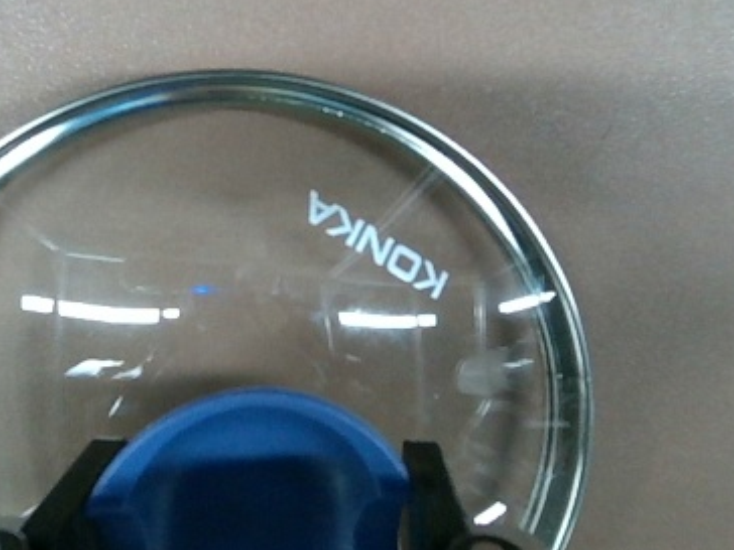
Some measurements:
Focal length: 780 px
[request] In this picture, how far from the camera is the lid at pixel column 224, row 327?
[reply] Around 188 mm.
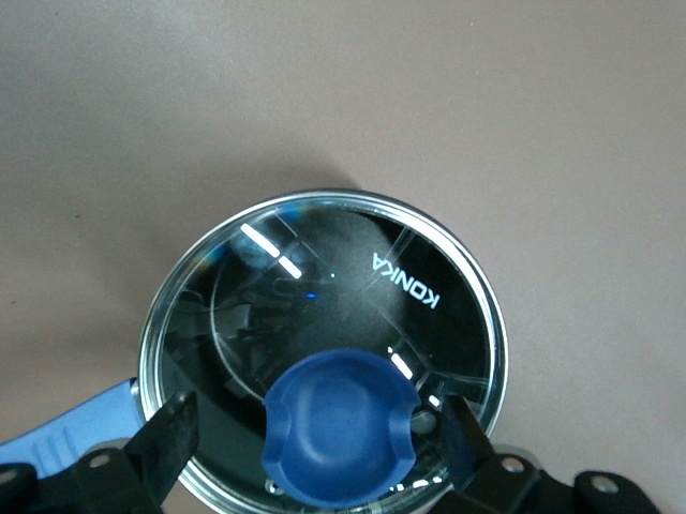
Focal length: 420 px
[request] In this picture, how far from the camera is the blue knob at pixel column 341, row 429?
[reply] Around 153 mm.
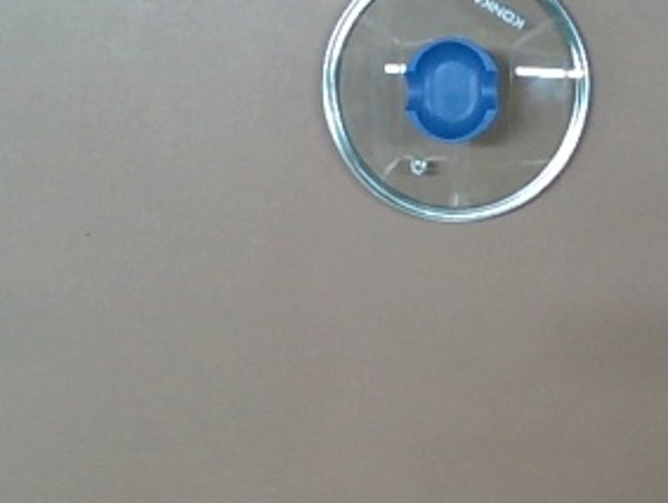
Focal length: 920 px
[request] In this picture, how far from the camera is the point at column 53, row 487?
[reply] Around 709 mm.
